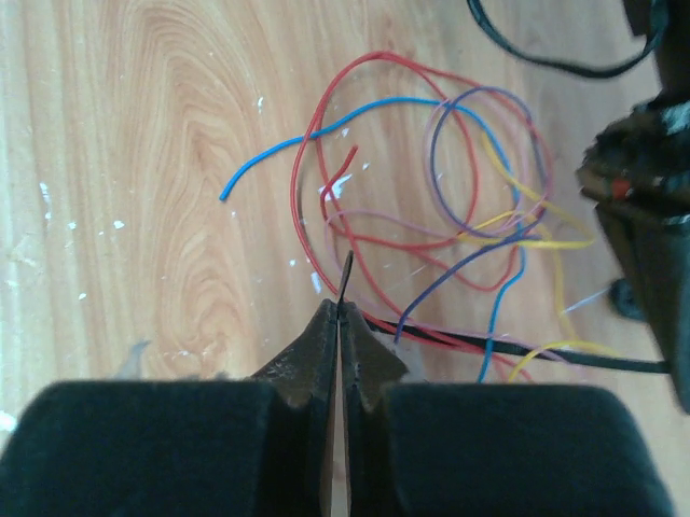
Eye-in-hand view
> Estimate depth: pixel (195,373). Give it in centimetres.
It's 15.6 cm away.
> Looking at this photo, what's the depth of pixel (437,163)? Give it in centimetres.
The camera is 21.1 cm from pixel (437,163).
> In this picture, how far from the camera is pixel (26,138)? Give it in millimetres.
That's 142 mm.
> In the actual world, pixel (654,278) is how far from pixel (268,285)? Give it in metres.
About 0.135 m.
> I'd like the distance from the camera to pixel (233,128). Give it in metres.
0.172 m, roughly.
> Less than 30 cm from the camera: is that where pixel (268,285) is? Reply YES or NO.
YES
